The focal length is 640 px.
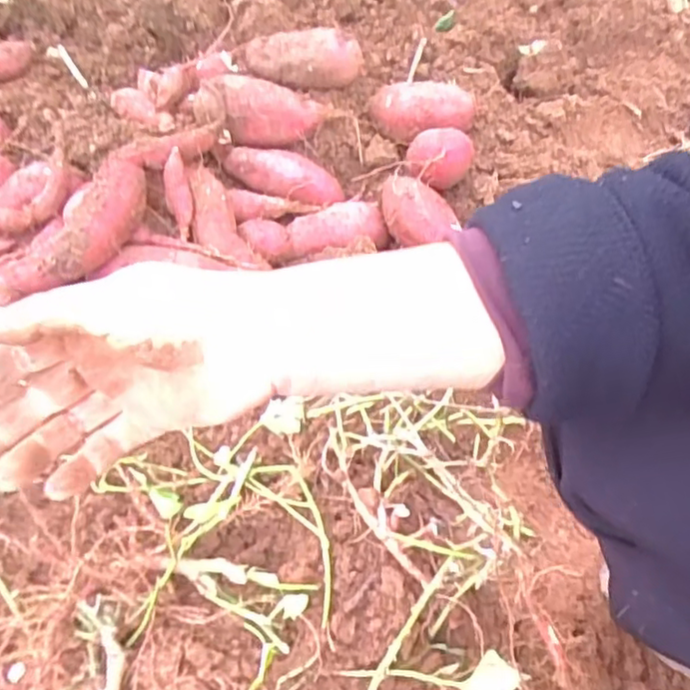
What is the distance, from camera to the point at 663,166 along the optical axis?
301 millimetres

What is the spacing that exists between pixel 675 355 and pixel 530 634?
37.0cm

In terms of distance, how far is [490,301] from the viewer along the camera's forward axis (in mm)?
276

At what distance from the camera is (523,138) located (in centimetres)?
85.7

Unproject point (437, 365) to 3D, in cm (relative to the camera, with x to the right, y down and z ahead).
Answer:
(4.3, 0.9, 29.3)

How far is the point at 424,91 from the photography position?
83.2 cm

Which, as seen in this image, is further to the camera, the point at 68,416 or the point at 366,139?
the point at 366,139

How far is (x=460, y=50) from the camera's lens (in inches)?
36.42

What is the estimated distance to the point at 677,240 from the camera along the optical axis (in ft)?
0.887

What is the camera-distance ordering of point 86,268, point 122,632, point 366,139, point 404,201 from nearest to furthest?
point 122,632, point 86,268, point 404,201, point 366,139

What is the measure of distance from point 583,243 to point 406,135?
23.99 inches

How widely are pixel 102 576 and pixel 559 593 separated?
1.381 ft

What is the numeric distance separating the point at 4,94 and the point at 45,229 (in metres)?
0.296

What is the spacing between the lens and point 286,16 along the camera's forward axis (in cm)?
88.0

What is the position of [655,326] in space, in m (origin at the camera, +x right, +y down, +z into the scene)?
(0.135, -0.008, 0.273)

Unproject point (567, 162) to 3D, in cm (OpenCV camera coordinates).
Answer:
(29.7, -24.3, 83.5)

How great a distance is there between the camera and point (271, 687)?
0.555m

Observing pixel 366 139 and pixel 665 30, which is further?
pixel 665 30

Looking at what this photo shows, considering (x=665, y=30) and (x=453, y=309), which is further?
(x=665, y=30)

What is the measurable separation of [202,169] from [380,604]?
0.507m

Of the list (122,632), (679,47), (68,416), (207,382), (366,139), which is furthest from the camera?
(679,47)

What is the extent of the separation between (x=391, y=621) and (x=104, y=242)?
0.471 metres

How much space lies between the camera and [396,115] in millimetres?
839
